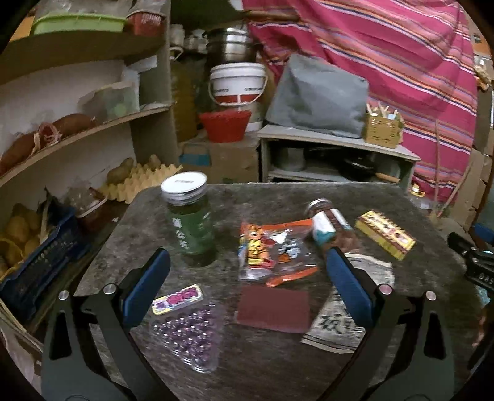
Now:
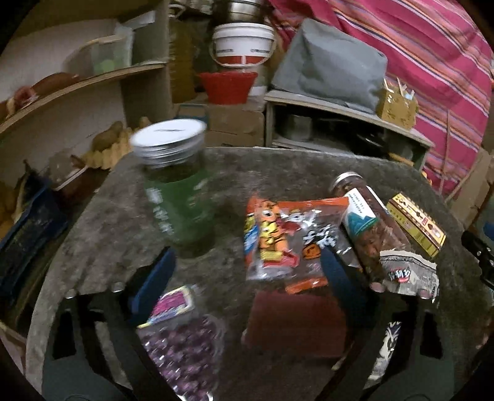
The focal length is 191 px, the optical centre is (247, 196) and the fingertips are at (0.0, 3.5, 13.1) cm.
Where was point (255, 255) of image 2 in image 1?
[245, 263]
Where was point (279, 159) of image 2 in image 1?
[266, 192]
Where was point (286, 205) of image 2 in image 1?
[269, 228]
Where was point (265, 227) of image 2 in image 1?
[252, 243]
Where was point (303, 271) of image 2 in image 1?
[277, 272]
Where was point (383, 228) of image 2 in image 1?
[343, 239]
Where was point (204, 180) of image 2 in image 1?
[209, 212]
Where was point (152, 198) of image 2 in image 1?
[175, 224]
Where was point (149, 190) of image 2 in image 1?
[174, 219]
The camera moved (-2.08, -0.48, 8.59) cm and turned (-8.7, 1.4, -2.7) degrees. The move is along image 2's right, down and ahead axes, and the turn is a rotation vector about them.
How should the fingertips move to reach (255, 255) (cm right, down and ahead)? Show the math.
In image 1: (245, 263)
Lens distortion: small
Without the rotation = (245, 263) rotated by (8.7, -1.4, 2.7) degrees = (238, 232)
Parallax in y = 232 − 255 = -23 px
Pixels from centre = 232 − 196 = 36 px
Depth = (focal length × move down − pixels from centre × move ahead) / parallax = (191 × (-0.48) − 36 × 8.59) / (-23) = (-91.68 − 309.24) / (-23) = -400.92 / (-23) = 17.4 cm
Right of the camera ≈ 0.8 cm
Down from the camera ≈ 5.6 cm
From the fingertips = (right, down, depth) − fingertips = (0.8, 5.6, 17.4) − (0.0, 3.5, 13.1) = (0.8, 2.1, 4.3) cm
If I closed now, would that point be between the fingertips? no
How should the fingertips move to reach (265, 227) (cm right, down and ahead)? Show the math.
In image 1: (252, 243)
Lens distortion: small
Without the rotation = (252, 243) rotated by (8.7, -1.4, 2.7) degrees = (246, 213)
Parallax in x = 246 − 265 = -19 px
Pixels from centre = 246 − 247 = -1 px
Depth = (focal length × move right − pixels from centre × move ahead) / parallax = (191 × (-2.08) − (-1) × 8.59) / (-19) = (-397.28 − (-8.59)) / (-19) = -388.69 / (-19) = 20.5 cm
Right of the camera = (x − centre x) × depth / focal length = (265 − 247) × 20.5 / 191 = 1.9 cm
Down from the camera = (y − centre y) × depth / focal length = (227 − 196) × 20.5 / 191 = 3.3 cm
From the fingertips = (right, down, depth) − fingertips = (1.9, 3.3, 20.5) − (0.0, 3.5, 13.1) = (1.9, -0.2, 7.4) cm
If I closed now, would that point be between the fingertips? no
